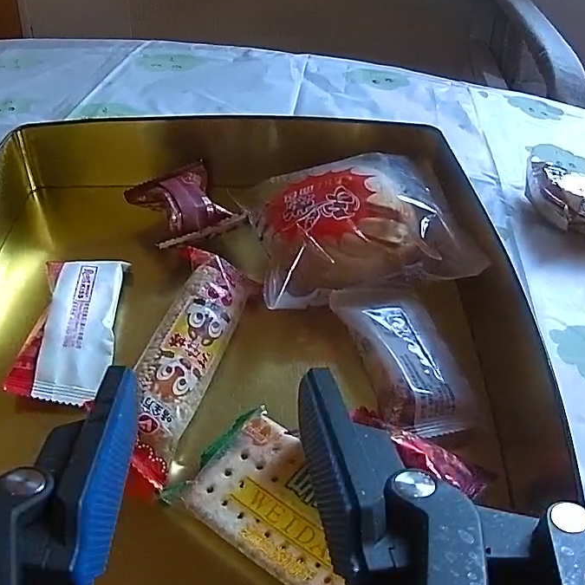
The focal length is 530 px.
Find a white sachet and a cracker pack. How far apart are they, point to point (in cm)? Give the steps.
White sachet: pixel (82, 330), depth ≈ 24.0 cm
Cracker pack: pixel (282, 512), depth ≈ 17.2 cm
Gap across the image ≈ 10.2 cm
Depth gap = 24.0 - 17.2 = 6.8 cm
Total distance = √(gap across the image² + depth gap²) = √(10.2² + 6.8²) = 12.3 cm
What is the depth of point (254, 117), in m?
0.318
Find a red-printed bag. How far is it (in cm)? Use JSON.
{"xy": [360, 235], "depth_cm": 24.5}
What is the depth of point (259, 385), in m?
0.240
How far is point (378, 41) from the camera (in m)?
1.337
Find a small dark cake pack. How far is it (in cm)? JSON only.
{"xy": [412, 356], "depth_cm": 22.3}
